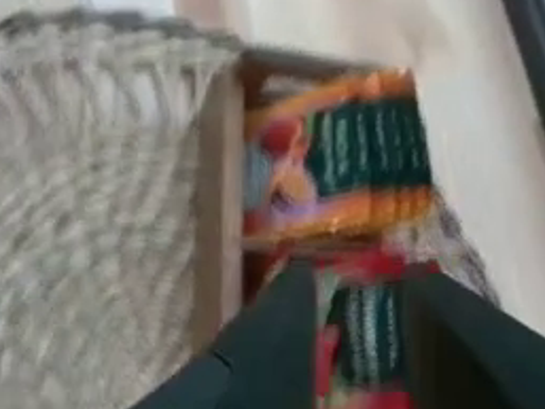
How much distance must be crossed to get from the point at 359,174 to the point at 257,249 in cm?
5.2

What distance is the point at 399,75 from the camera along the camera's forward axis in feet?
0.96

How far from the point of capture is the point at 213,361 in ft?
0.24

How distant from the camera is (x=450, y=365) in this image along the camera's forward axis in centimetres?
8.1

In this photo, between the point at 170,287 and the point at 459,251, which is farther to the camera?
the point at 459,251

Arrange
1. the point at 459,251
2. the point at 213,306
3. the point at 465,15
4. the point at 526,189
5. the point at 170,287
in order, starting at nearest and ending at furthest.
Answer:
the point at 213,306
the point at 170,287
the point at 459,251
the point at 526,189
the point at 465,15

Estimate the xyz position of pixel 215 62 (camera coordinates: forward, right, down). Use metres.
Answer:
(0.358, -0.030, -0.075)

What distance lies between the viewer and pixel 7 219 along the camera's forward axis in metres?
0.30

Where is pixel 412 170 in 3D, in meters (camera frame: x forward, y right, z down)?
(0.280, 0.058, -0.014)

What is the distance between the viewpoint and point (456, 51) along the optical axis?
421 mm

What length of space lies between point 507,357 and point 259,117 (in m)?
0.25

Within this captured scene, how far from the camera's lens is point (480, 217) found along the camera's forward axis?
384 millimetres

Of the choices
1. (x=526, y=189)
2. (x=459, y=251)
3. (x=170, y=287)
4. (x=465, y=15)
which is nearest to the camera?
(x=170, y=287)

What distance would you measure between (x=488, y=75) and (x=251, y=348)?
1.266 ft

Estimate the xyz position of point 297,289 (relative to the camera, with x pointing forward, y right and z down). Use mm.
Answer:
(94, 4, 11)

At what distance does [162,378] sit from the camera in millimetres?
295

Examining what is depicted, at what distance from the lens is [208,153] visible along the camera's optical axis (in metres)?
0.31

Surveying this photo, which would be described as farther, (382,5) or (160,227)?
(382,5)

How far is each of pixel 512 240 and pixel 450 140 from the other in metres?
0.07

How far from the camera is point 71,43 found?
1.099ft

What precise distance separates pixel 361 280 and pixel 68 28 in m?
0.19
